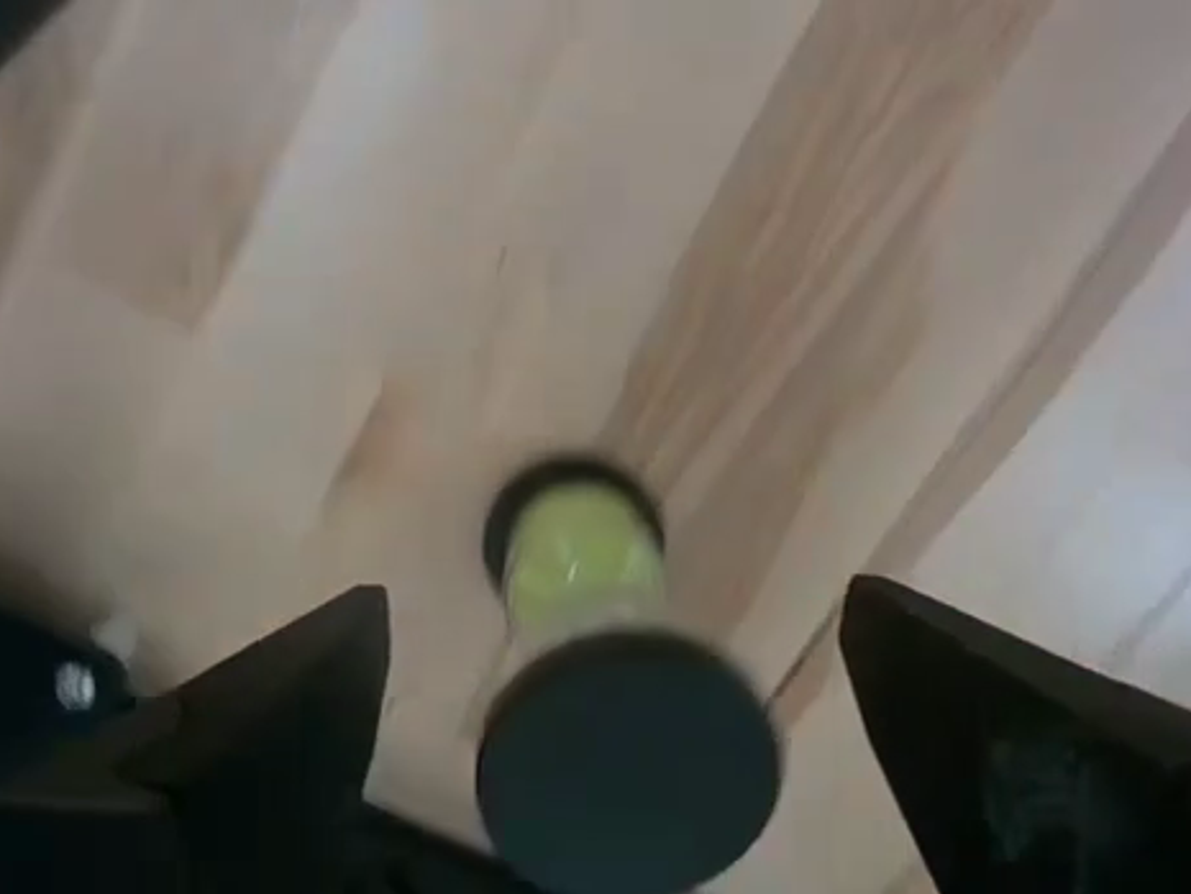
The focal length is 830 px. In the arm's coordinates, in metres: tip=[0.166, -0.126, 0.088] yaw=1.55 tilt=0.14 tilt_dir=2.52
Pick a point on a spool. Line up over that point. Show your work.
Spool: at (610, 672)
Going straight down, the gripper lands at: (560, 447)
Gap right in the image: about -0.001 m
Gap up in the image: about -0.013 m
Image right, in the arm's axes = (cos(yaw), sin(yaw)) = (cos(1.55), sin(1.55)) = (0.021, 1.000)
Image up, in the arm's axes = (-sin(yaw), cos(yaw)) = (-1.000, 0.021)
Move = gap right * image right + gap up * image up = -0.001 * (0.021, 1.000) + (-0.013) * (-1.000, 0.021) = (0.013, -0.001) m
Goal = tip + move = (0.166, -0.126) + (0.013, -0.001) = (0.179, -0.127) m
Length of the move = sqrt(0.013^2 + (-0.001)^2) = 0.013 m
Lined up to begin with (within 0.02 m)? 0.013 < 0.02, so yes
